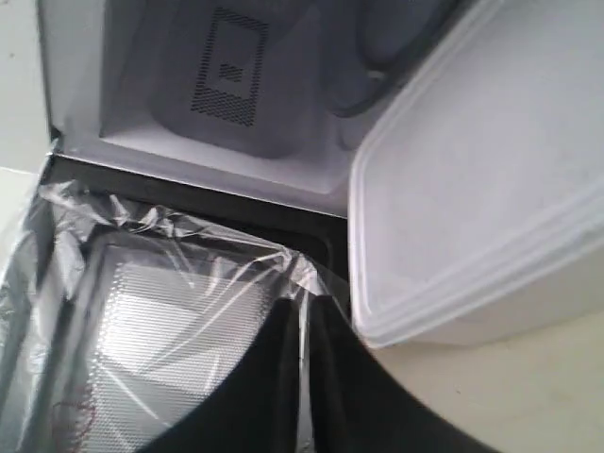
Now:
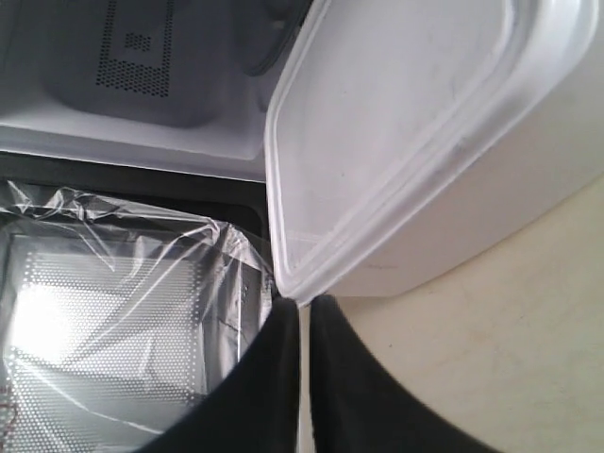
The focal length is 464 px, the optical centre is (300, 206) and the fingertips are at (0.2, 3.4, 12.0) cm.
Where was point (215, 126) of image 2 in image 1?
[295, 159]
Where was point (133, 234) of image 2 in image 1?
[212, 254]
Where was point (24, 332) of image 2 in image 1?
[107, 338]
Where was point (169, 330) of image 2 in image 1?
[235, 350]
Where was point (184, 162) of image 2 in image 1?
[262, 190]
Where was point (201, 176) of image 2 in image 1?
[277, 205]
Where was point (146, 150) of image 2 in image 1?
[229, 176]
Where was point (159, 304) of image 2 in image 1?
[229, 323]
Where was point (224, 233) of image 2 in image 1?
[294, 261]
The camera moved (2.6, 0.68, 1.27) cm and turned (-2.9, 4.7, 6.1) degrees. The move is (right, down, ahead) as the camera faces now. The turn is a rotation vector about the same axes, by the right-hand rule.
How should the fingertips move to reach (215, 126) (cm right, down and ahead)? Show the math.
Match in image 1: (295, 159)
Lens distortion: small
Corrected for the turn = (295, 159) rotated by (2.9, -4.7, -6.1) degrees = (250, 138)
Disparity in x = 250 − 215 = 35 px
Pixels from centre = 250 − 300 = -50 px
Depth = (focal length × move right − pixels from centre × move ahead) ÷ disparity = (464 × 2.6 − (-50) × 1.27) ÷ 35 = (1206.4 − (-63.5)) ÷ 35 = 1269.9 ÷ 35 = 36.3 cm
Right of the camera = (x − centre x) × depth ÷ focal length = (215 − 300) × 36.3 ÷ 464 = -6.6 cm
Down from the camera = (y − centre y) × depth ÷ focal length = (126 − 206) × 36.3 ÷ 464 = -6.3 cm
Offset = (right, down, depth) − fingertips = (-6.6, -6.3, 36.3) − (0.2, 3.4, 12.0) = (-6.8, -9.7, 24.3) cm
Between the fingers? no
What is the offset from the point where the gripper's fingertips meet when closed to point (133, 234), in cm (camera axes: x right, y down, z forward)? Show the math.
Match in image 1: (212, 254)
Lens distortion: small
Corrected for the turn = (212, 254) rotated by (2.9, -4.7, -6.1) degrees = (177, 242)
Disparity in x = 177 − 133 = 44 px
Pixels from centre = 177 − 300 = -123 px
Depth = (focal length × move right − pixels from centre × move ahead) ÷ disparity = (464 × 2.6 − (-123) × 1.27) ÷ 44 = (1206.4 − (-156.21)) ÷ 44 = 1362.61 ÷ 44 = 31.0 cm
Right of the camera = (x − centre x) × depth ÷ focal length = (133 − 300) × 31.0 ÷ 464 = -11.2 cm
Down from the camera = (y − centre y) × depth ÷ focal length = (234 − 206) × 31.0 ÷ 464 = 1.9 cm
Offset = (right, down, depth) − fingertips = (-11.2, 1.9, 31.0) − (0.2, 3.4, 12.0) = (-11.4, -1.5, 19.0) cm
Between the fingers? no
